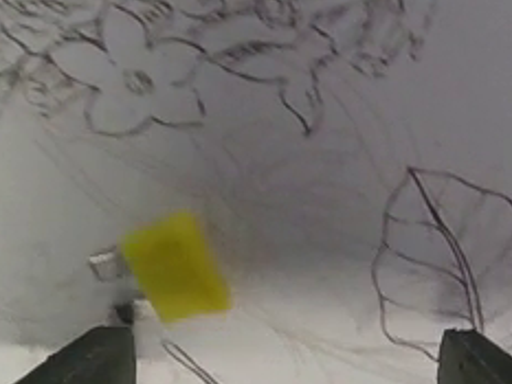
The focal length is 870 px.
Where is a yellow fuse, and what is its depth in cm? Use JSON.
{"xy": [168, 255], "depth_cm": 14.4}
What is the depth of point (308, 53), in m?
0.128
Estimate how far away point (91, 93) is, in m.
0.127
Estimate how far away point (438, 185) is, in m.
0.144
